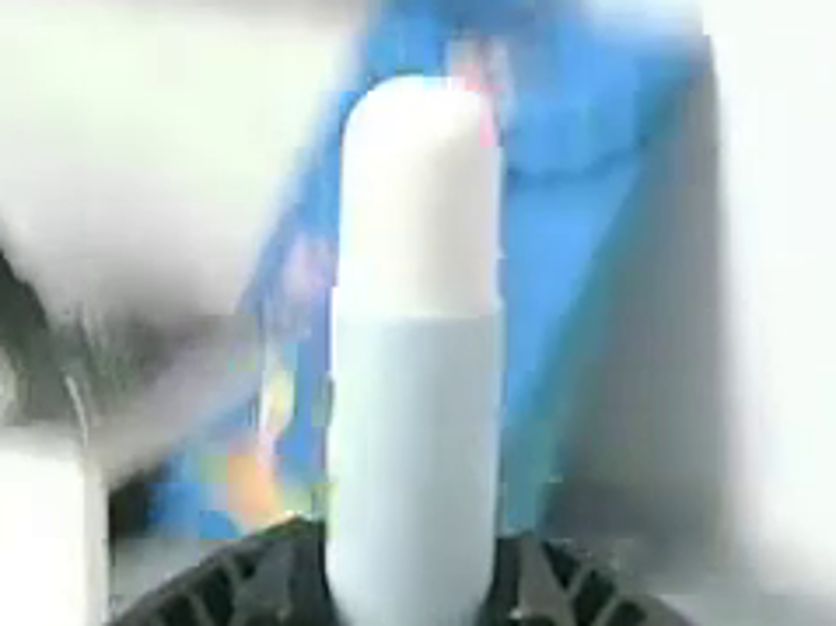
<question>How long is the white cap at 421,162 from one end to the other?</question>
<answer>1.8 cm</answer>
<question>What distance is there between the white cap at 421,162 and the blue gift bag at 585,85?</question>
<answer>55.2 cm</answer>
<question>the white cap at 421,162, width</question>
<answer>1.2 cm</answer>
<question>For this photo, is the white cap at 421,162 or the blue gift bag at 585,85 closer to the camera?</question>
<answer>the white cap</answer>
